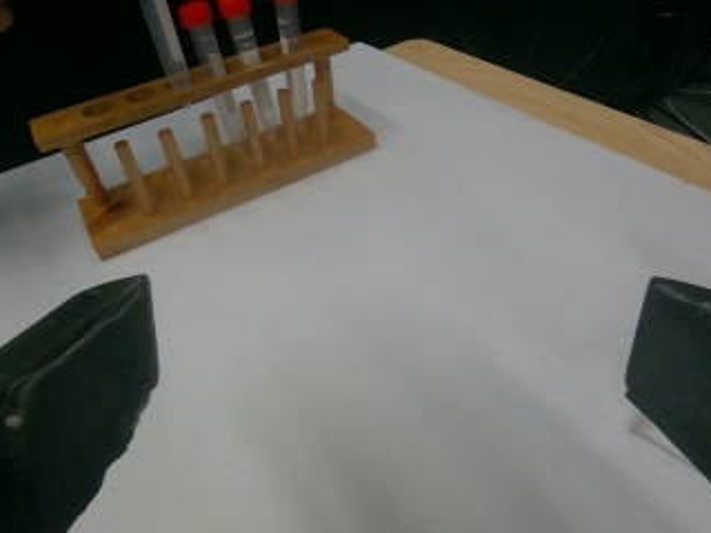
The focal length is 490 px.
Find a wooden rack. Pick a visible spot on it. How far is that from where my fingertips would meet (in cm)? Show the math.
Where the fingertips would meet: at (379, 294), depth ≈ 11.2 cm
Wooden rack: at (134, 212), depth ≈ 36.3 cm
Forward = object depth − fingertip depth = 36.3 − 11.2 = 25.1 cm
Right of the fingertips ≈ -16.5 cm
Down from the fingertips ≈ -4.7 cm
Straight-line distance = √(forward² + right² + down²) = √(25.1² + (-16.5)² + (-4.7)²) = 30.4 cm
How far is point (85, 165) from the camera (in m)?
0.34
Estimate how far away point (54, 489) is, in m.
0.06
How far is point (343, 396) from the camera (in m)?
0.26
